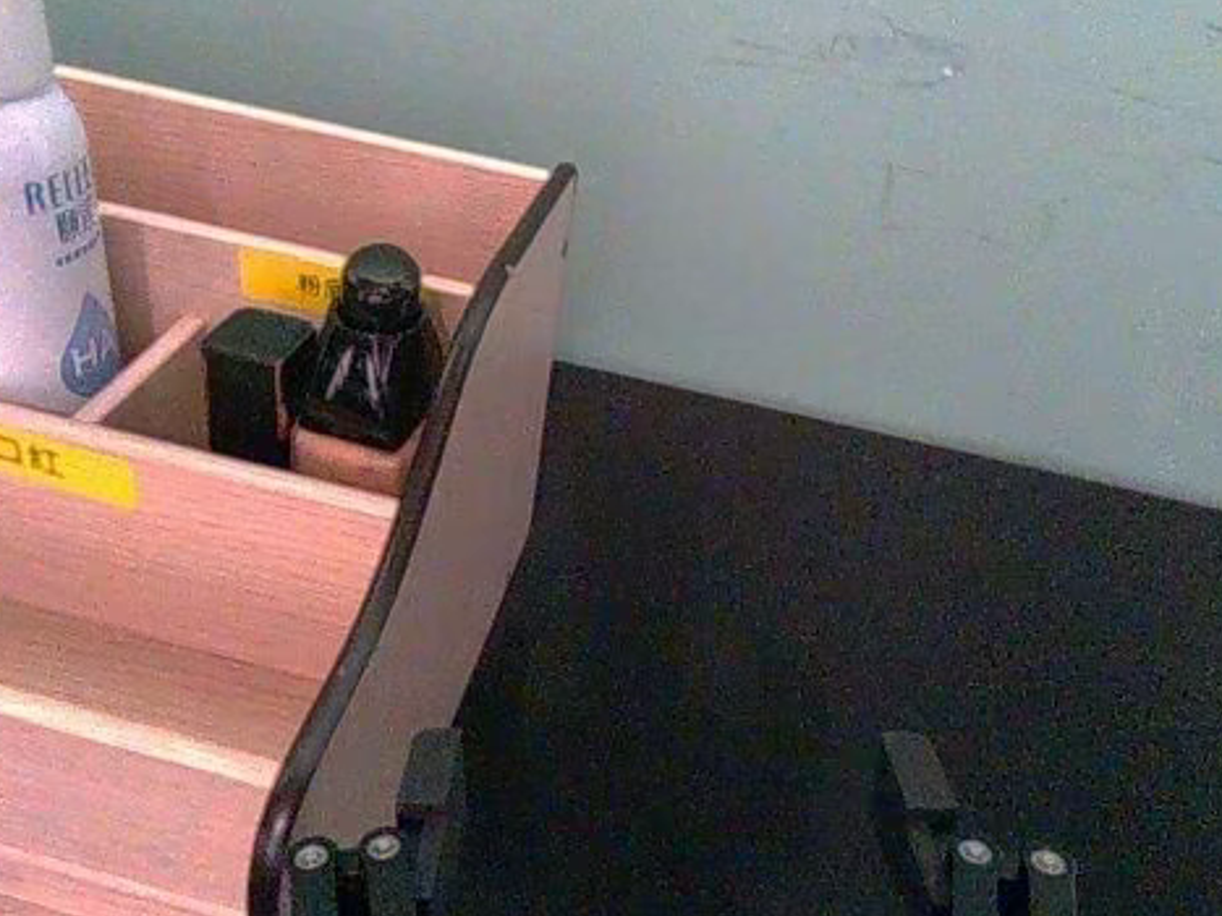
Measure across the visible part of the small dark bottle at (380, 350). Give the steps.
Actual span: about 4.2 cm
Endpoints: (355, 440), (408, 256)
Span in the image = sqrt((408 - 355)^2 + (440 - 256)^2) = 191 px
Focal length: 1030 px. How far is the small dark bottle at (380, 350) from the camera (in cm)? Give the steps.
Depth = focal length * actual span / span in the image = 1030 * 4.2 / 191 = 22.6 cm
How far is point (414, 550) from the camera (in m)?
0.207
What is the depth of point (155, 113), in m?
0.297
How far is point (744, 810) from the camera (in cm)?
29.2
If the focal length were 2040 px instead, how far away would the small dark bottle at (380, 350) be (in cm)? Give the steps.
Depth = focal length * actual span / span in the image = 2040 * 4.2 / 191 = 44.9 cm
